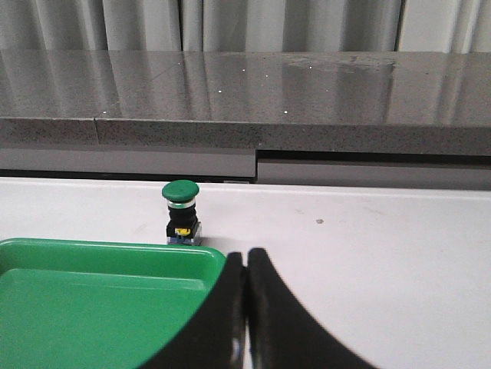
Compute the distance along the gripper's forward axis from the finger tips to the green button. 25.5 cm
Quick one: lateral offset from the jaws to the green button? left: 7.1 cm
